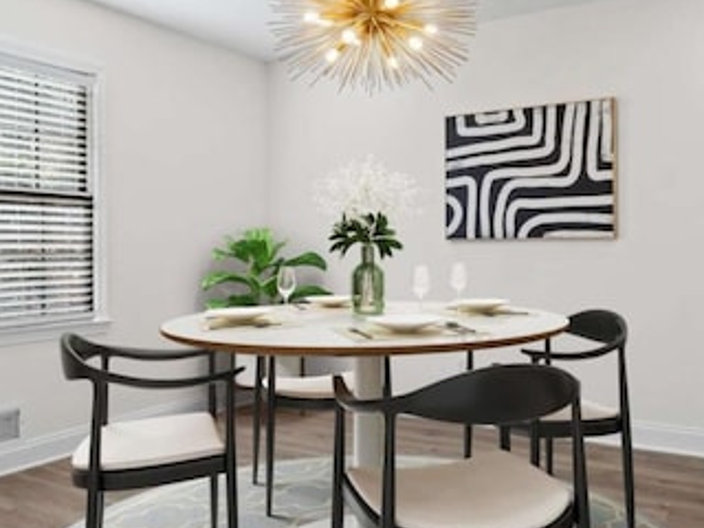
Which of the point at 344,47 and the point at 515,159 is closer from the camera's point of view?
the point at 344,47

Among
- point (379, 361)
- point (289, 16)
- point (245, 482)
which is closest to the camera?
point (379, 361)

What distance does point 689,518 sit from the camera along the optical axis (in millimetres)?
2870

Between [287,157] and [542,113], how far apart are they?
205 centimetres

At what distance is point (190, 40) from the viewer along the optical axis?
4.85 m

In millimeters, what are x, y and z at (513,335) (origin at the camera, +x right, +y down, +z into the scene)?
(494, 215, 2065)

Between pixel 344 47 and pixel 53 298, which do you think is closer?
pixel 344 47

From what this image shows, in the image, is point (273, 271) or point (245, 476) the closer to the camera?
point (245, 476)

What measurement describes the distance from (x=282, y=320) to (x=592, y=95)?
102 inches

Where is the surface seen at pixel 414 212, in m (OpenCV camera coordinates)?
(0.44, -0.35, 4.65)

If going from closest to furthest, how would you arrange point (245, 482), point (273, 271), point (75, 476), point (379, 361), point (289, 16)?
point (75, 476) → point (379, 361) → point (245, 482) → point (289, 16) → point (273, 271)

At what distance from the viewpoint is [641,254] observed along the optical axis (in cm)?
391

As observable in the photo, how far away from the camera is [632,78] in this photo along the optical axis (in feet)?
12.8

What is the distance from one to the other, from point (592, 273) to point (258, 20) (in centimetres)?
265

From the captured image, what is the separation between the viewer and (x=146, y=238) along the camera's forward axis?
180 inches

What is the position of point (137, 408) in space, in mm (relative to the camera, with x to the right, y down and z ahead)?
(-1341, 909, 4513)

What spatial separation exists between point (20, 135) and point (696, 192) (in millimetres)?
3718

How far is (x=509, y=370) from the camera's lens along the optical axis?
1.58 meters

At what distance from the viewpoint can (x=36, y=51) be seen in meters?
3.91

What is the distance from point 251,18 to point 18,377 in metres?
2.52

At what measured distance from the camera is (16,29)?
12.6 feet

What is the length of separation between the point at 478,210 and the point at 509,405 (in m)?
2.99

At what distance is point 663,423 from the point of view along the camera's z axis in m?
3.86
